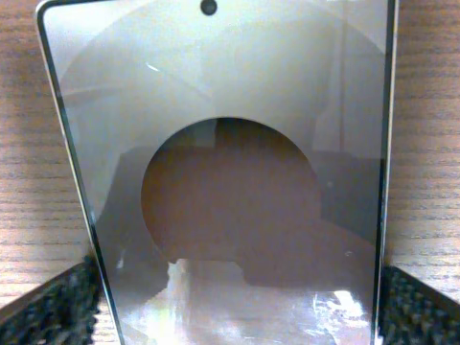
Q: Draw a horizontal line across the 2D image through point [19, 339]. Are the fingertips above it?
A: yes
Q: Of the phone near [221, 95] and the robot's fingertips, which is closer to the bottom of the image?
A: the robot's fingertips
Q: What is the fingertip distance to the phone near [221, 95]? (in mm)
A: 57 millimeters
